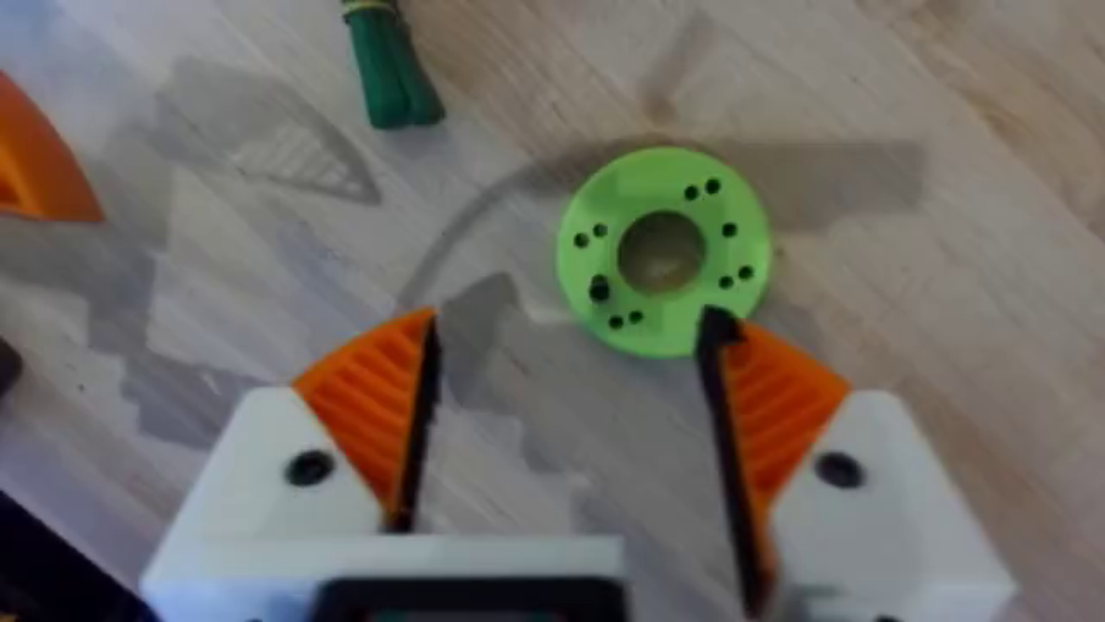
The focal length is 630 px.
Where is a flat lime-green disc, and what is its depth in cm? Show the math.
Pixel: (672, 320)
Endpoints: (571, 311), (752, 190)
Size in the image = sqrt((752 - 571)**2 + (311 - 190)**2) = 218 px
Real size ~ 8.8 cm
Distance = focal length * real size / size in the image = 630 * 8.8 / 218 = 25.4 cm
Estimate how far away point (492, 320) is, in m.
0.289
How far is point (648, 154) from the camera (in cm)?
25.3
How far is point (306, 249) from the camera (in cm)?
28.9
